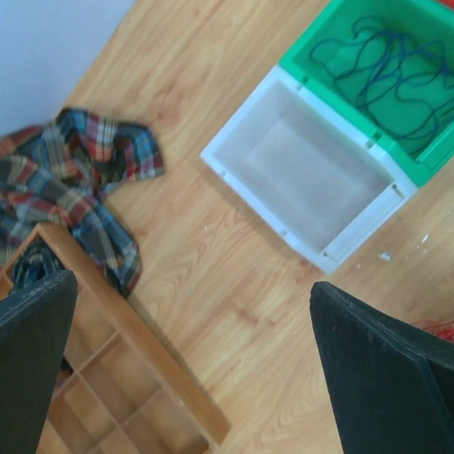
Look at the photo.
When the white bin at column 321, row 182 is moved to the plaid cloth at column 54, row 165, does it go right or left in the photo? left
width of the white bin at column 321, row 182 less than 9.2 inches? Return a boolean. true
